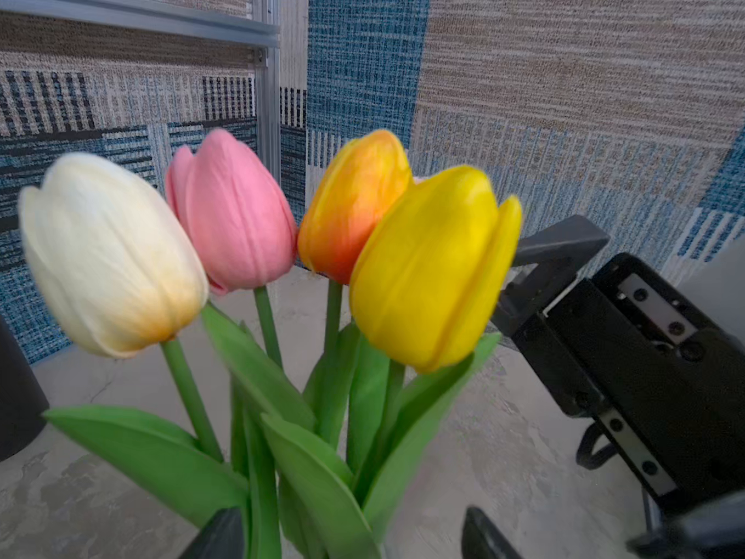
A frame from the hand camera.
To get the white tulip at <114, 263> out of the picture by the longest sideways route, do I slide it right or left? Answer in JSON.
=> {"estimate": "right"}
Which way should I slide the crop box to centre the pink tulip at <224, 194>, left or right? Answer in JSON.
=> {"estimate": "left"}
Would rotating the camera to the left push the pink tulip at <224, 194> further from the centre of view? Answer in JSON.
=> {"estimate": "no"}
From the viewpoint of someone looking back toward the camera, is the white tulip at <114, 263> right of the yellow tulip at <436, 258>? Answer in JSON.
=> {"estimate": "yes"}
